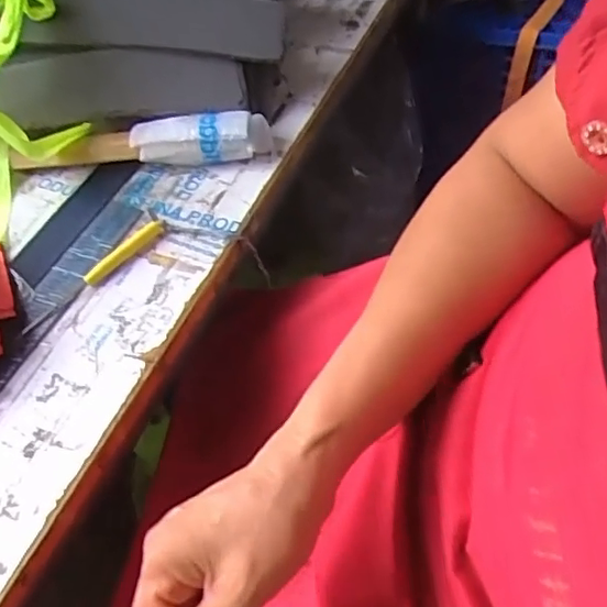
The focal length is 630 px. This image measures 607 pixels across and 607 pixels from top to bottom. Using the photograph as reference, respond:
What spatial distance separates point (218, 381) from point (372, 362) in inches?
10.48

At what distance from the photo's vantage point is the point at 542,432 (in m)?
0.28

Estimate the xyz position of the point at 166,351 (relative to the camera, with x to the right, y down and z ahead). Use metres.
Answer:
(-0.099, 0.034, 0.455)

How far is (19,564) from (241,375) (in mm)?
231

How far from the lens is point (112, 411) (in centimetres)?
42.2

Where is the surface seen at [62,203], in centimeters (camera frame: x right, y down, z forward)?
(-21.1, -8.7, 55.1)

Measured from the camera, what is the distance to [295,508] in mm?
292

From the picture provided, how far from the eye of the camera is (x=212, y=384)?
56.4 centimetres

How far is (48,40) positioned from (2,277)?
23.0cm

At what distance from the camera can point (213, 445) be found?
547 mm

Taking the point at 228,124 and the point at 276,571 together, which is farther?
the point at 228,124

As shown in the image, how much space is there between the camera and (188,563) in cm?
29.0

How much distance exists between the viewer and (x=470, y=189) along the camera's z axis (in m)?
0.36

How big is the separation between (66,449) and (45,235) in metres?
0.20

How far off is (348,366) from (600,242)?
0.444ft

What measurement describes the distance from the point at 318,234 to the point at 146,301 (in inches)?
18.51

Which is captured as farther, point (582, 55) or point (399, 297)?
point (399, 297)

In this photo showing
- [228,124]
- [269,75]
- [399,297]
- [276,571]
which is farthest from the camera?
[269,75]

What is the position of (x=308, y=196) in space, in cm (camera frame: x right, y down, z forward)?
(0.7, -14.7, 86.7)

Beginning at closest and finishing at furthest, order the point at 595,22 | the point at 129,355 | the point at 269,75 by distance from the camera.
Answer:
the point at 595,22 → the point at 129,355 → the point at 269,75

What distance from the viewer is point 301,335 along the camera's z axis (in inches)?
20.59

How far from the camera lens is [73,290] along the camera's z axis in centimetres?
48.7

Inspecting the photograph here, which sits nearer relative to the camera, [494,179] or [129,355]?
[494,179]
